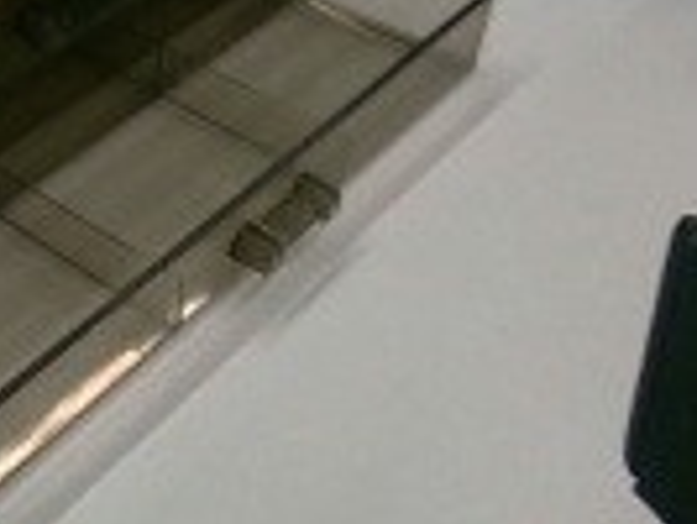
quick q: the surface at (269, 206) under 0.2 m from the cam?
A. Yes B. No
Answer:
B.
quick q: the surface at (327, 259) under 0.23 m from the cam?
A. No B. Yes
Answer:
A.
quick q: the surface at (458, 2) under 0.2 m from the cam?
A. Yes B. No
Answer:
B.
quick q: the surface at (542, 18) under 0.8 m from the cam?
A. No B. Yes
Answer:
B.
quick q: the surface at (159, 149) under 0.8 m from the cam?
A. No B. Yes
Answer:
B.
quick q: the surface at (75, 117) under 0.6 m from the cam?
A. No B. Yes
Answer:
B.
